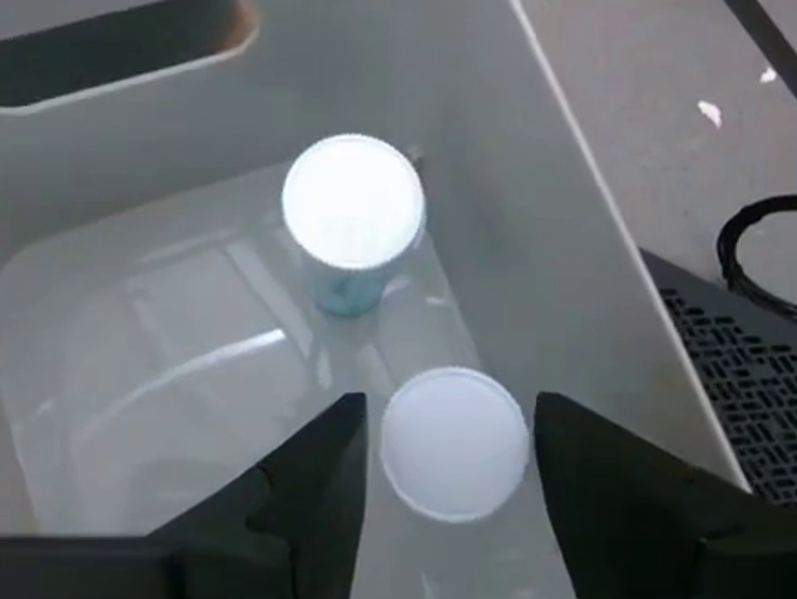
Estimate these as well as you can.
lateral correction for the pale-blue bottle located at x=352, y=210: Left.
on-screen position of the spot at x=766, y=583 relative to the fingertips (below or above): Below.
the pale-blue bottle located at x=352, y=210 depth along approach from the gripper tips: 1.0 cm.
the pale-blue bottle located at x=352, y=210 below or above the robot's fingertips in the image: Above.
